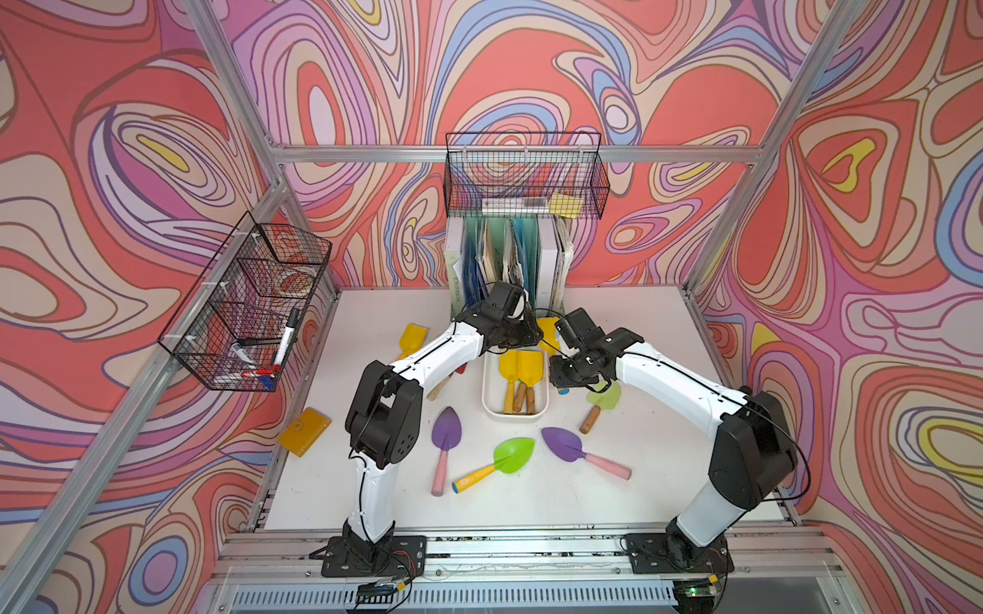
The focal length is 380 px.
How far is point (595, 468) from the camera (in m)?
0.859
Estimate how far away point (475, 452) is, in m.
0.886
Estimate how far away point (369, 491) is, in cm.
58.3
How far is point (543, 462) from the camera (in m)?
0.878
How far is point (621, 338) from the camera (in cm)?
62.8
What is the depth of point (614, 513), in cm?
82.0
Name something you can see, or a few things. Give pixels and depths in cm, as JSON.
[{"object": "yellow shovel wooden handle", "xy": [531, 397], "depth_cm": 95.8}, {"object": "red shovel wooden handle", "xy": [433, 394], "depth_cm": 94.4}, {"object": "green scoop yellow handle", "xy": [511, 455], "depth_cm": 88.0}]
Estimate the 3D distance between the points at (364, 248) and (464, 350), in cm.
68.7
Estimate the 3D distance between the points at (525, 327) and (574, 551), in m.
0.471
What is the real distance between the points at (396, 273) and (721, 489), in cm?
103.0
